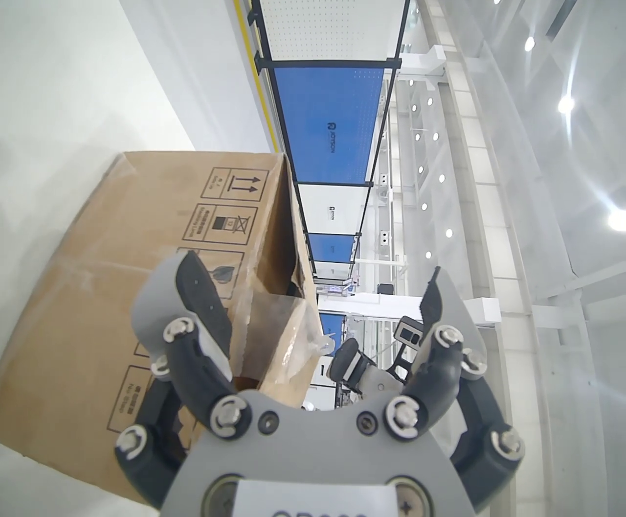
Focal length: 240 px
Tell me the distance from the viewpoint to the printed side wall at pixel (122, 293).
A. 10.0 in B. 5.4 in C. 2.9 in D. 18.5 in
B. 5.4 in
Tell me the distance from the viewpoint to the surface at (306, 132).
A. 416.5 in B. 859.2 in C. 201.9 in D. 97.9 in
D. 97.9 in
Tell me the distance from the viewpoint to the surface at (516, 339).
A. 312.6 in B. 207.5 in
B. 207.5 in
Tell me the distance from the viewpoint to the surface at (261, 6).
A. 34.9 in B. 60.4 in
B. 60.4 in
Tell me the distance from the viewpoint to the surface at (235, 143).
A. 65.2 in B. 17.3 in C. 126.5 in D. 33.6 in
A. 65.2 in
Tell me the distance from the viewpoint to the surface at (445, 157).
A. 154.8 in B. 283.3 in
B. 283.3 in
